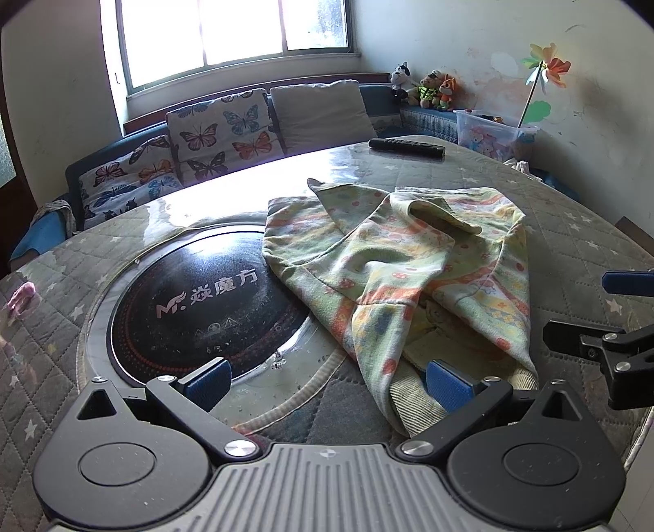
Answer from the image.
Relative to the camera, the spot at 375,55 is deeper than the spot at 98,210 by 35.6 in.
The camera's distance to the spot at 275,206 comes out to 15.5 in.
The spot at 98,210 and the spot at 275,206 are 56.9 in apart.
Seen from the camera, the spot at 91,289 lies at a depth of 12.2 in.
